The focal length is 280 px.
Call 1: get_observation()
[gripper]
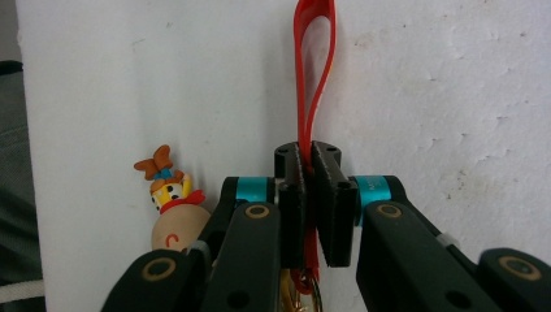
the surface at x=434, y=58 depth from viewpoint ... 11.4 cm
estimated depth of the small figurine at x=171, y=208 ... 10.2 cm
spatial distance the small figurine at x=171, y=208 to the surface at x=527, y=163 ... 13.1 cm
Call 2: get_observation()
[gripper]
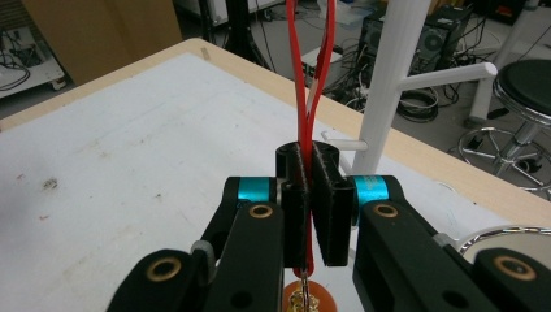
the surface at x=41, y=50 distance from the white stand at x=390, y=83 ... 227.9 cm
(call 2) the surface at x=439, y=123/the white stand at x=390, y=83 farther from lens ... The surface at x=439, y=123
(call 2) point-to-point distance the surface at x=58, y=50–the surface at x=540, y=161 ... 243.0 cm
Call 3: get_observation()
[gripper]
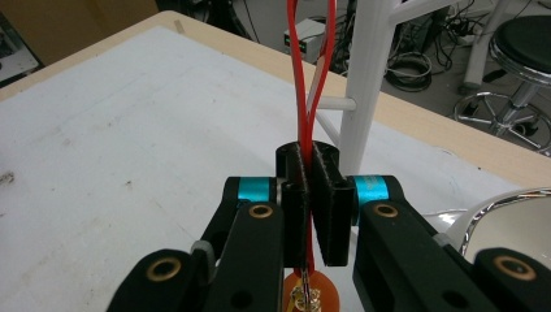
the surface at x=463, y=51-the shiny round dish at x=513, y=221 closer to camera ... The shiny round dish at x=513, y=221
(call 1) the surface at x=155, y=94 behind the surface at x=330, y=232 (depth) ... 5.3 cm
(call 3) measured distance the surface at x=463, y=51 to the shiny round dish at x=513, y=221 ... 177.7 cm
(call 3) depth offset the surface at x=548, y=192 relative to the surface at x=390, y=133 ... -16.4 cm
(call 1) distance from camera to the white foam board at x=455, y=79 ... 11.2 cm
